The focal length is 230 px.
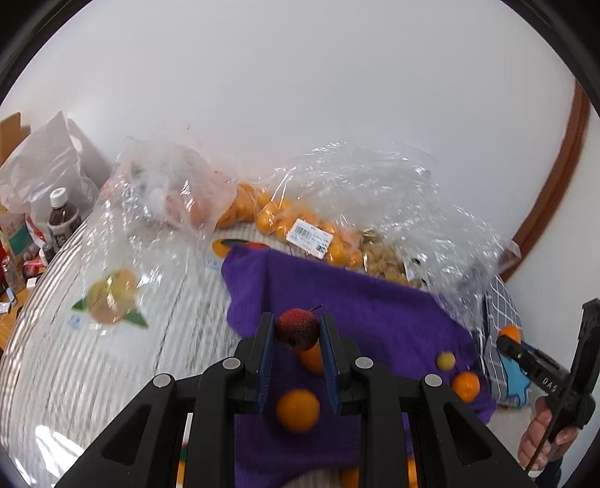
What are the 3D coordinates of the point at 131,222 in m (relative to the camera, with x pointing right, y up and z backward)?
(-0.169, 0.039, -0.190)

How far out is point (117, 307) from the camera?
164 mm

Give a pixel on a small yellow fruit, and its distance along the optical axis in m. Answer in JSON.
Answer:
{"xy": [445, 360], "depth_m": 0.239}

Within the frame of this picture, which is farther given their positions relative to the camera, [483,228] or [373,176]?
[373,176]

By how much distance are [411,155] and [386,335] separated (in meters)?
0.238

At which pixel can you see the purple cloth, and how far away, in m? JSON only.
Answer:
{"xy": [375, 312], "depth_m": 0.289}

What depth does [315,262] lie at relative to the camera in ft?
0.872

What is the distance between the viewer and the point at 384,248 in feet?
1.142

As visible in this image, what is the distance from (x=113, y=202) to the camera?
17.7cm

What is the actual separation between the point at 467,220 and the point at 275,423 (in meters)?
0.353

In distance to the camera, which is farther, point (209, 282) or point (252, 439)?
point (209, 282)

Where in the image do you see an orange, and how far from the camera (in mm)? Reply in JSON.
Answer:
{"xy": [465, 386], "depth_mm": 201}

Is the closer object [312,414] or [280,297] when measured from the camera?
[312,414]

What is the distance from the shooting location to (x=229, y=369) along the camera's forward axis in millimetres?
73

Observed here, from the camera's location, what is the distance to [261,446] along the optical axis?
0.114 m

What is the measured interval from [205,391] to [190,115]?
39.5 cm

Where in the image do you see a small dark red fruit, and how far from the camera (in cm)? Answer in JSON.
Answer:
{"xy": [297, 329], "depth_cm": 11.2}

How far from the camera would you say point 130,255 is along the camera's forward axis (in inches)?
7.47

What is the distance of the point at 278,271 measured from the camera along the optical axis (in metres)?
0.249

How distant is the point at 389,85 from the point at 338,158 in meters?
0.169

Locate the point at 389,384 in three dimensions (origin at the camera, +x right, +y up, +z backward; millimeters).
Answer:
(31, -41, -64)
